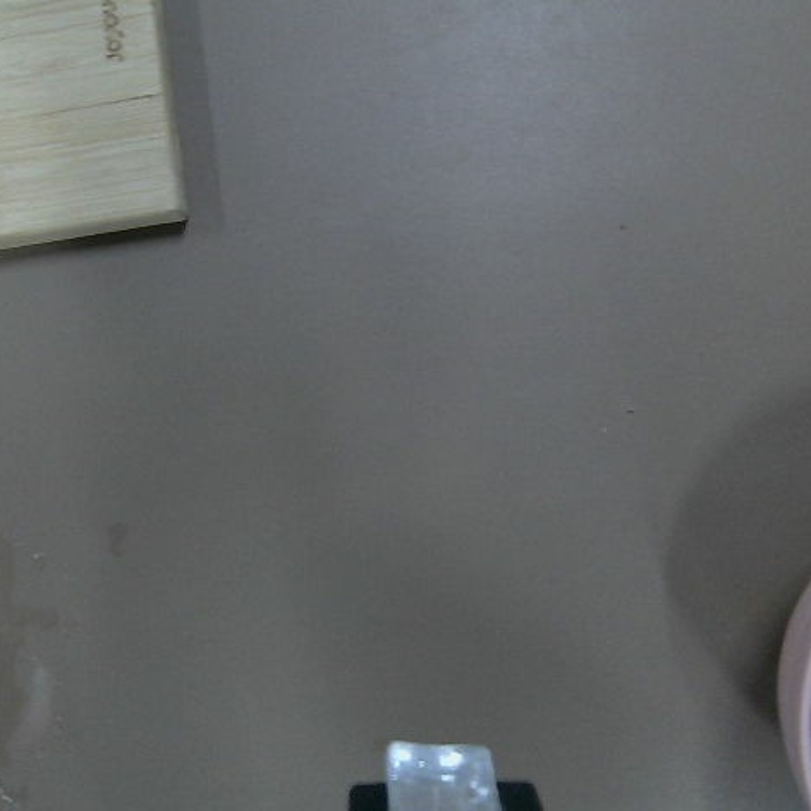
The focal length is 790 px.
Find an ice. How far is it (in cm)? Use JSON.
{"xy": [432, 777], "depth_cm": 13.8}
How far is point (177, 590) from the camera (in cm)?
42.1
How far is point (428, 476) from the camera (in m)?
0.412
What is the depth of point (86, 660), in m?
0.423
